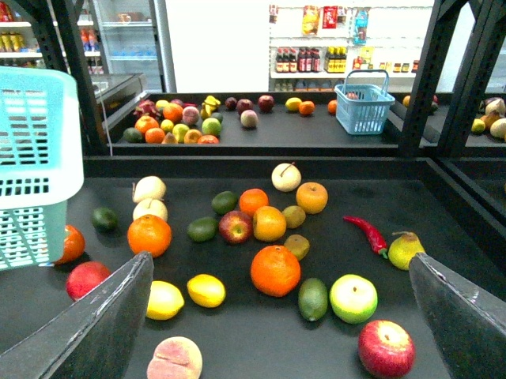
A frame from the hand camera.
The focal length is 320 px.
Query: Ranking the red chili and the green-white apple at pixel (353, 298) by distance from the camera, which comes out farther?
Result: red chili
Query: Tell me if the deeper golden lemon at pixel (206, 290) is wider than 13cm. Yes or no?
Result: No
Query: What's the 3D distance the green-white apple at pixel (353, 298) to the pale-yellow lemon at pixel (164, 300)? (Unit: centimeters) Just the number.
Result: 33.0
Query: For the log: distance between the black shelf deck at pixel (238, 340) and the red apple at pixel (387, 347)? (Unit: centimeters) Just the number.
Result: 23.9
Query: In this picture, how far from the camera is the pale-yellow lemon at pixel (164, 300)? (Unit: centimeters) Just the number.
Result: 55.7
